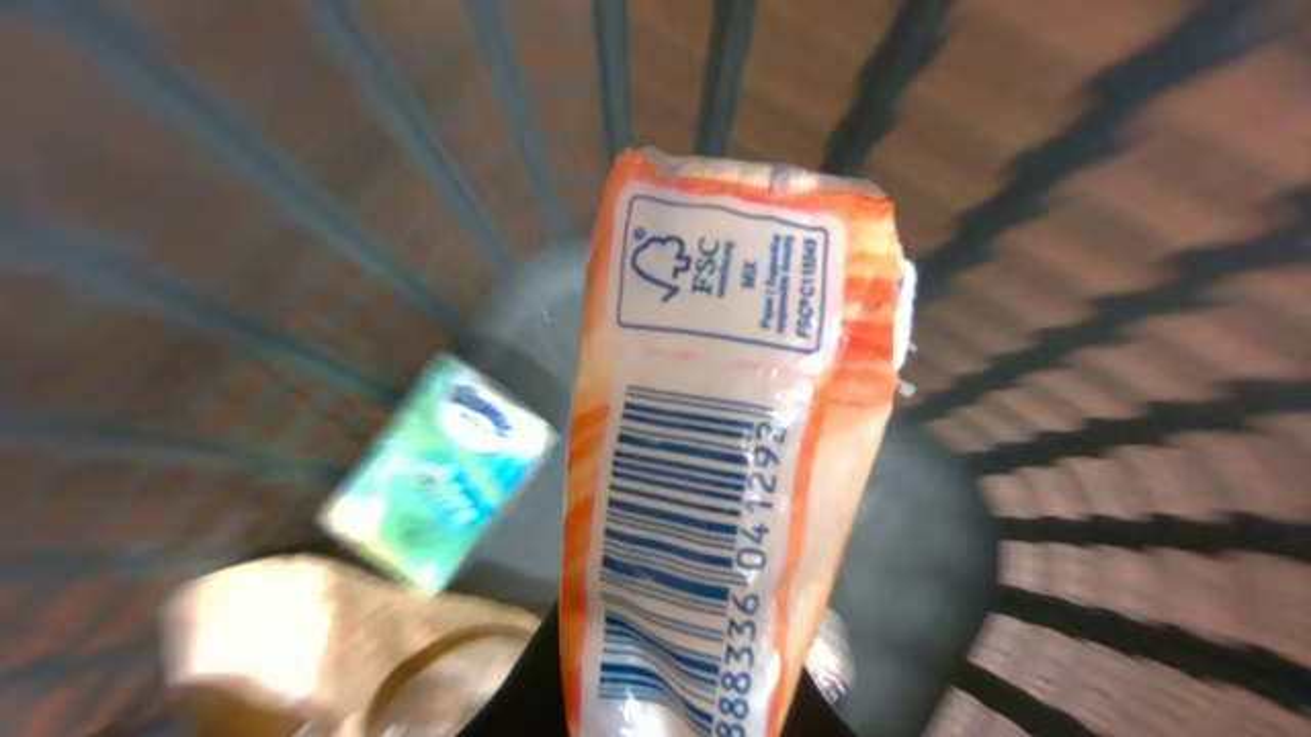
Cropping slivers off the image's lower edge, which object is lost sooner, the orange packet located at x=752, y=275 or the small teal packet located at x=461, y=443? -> the small teal packet
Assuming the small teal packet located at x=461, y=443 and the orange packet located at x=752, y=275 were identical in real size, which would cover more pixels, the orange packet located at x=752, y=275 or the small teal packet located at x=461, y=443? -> the orange packet
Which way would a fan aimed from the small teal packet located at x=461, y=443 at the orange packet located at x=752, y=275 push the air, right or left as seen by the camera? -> right
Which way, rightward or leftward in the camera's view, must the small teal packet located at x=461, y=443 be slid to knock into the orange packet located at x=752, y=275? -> rightward
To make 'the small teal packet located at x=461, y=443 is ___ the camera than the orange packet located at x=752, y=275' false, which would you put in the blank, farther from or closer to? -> closer to
